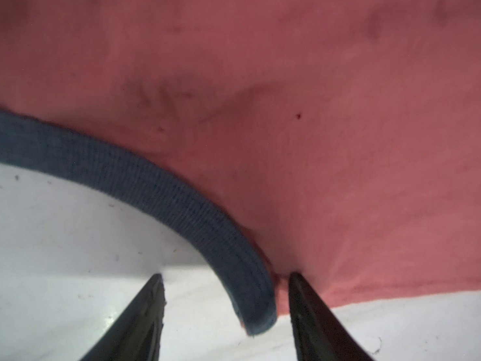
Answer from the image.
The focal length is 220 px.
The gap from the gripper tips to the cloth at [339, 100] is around 8.2cm.
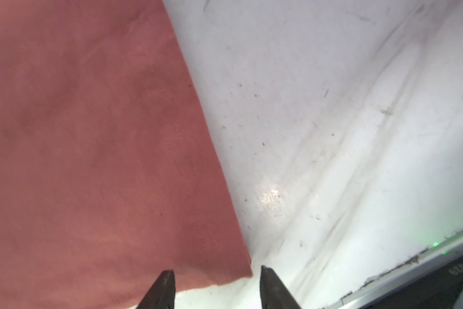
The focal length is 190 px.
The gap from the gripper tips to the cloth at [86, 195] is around 8.2cm.
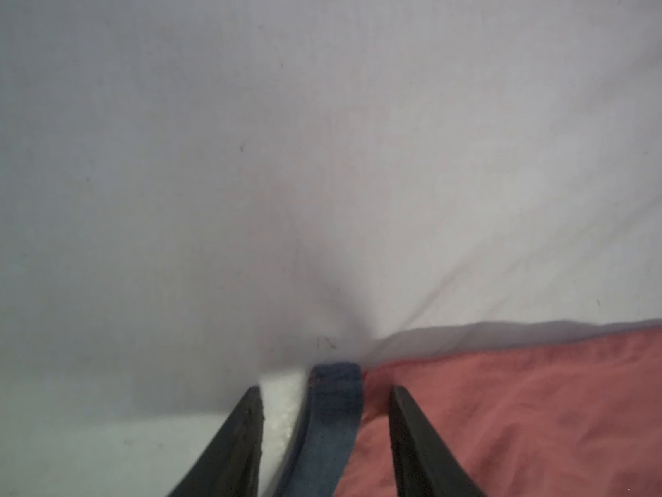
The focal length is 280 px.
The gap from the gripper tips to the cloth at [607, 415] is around 13.2cm.
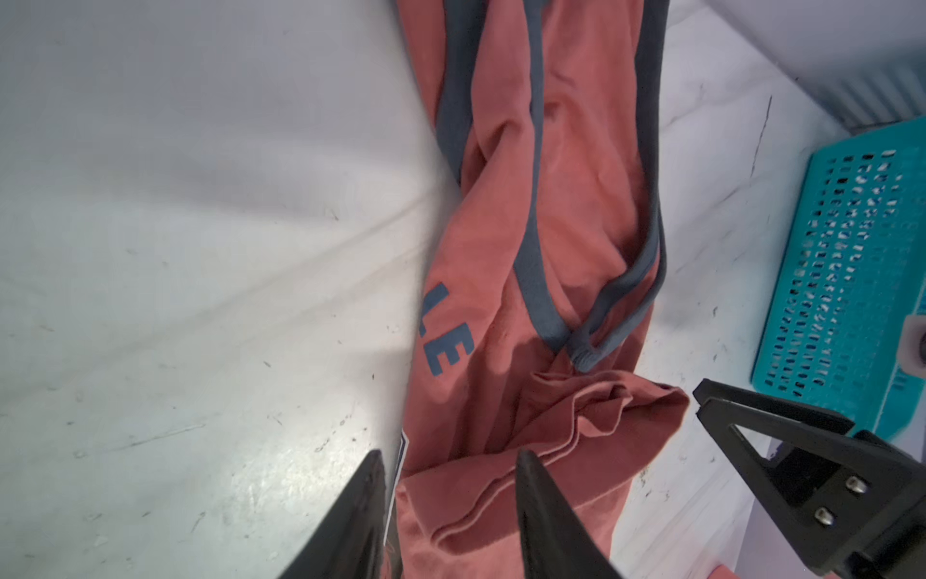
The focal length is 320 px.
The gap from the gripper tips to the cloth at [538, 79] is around 16.2cm.
